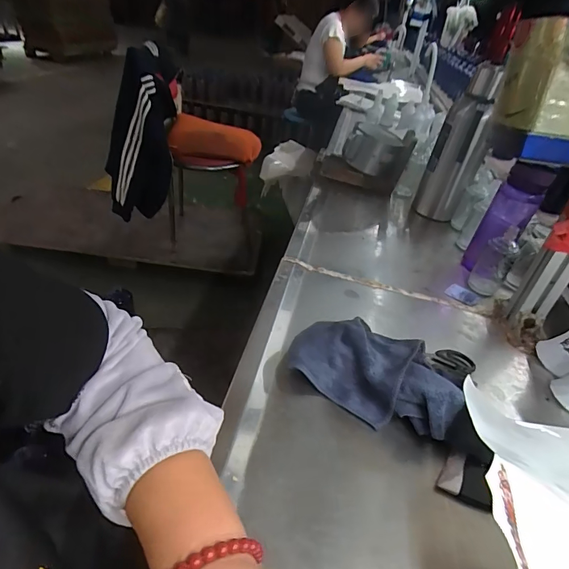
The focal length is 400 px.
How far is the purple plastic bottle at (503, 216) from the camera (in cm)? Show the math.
Opposite edges: (529, 163), (471, 270)
Actual size ≈ 21.7 cm
Size in the image = √((529 - 471)² + (270 - 163)²) = 122 px
Distance from the camera = focal length × actual size / size in the image = 400 × 21.7 / 122 = 71.1 cm
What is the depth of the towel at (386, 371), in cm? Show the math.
Opposite edges: (303, 329), (451, 424)
Actual size ≈ 21.1 cm
Size in the image = √((451 - 303)² + (424 - 329)²) = 176 px
Distance from the camera = focal length × actual size / size in the image = 400 × 21.1 / 176 = 48.0 cm
